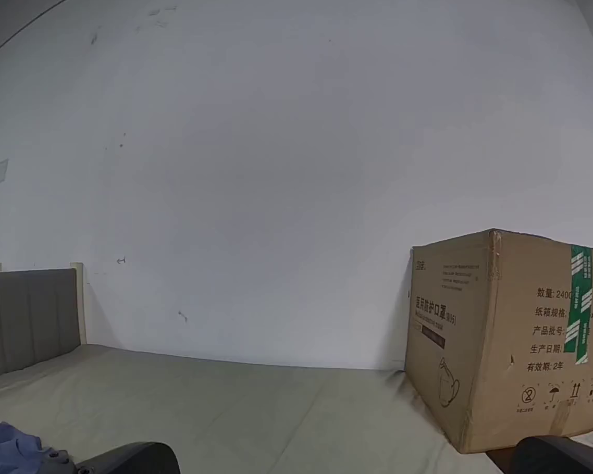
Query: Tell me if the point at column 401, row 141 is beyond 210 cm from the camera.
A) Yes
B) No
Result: B
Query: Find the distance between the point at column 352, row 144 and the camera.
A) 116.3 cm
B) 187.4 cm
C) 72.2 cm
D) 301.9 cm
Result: A
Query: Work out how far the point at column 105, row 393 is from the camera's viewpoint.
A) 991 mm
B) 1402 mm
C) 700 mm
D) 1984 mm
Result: C
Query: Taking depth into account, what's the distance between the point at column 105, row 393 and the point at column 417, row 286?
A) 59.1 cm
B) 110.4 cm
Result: B
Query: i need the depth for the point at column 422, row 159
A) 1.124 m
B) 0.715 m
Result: A
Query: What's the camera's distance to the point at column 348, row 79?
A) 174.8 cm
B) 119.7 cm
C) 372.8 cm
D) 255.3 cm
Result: B
